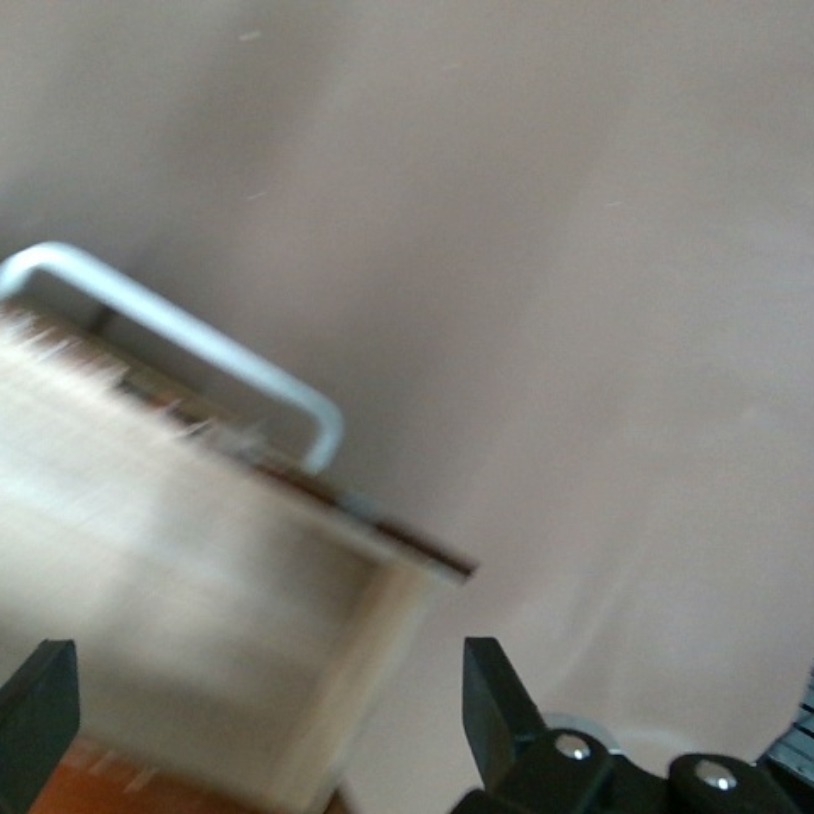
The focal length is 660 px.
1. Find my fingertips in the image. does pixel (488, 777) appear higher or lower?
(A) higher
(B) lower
B
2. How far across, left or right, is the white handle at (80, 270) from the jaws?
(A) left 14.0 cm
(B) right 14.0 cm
A
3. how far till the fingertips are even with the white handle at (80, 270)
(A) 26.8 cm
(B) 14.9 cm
A
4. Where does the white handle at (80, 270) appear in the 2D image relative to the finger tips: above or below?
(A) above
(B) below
A
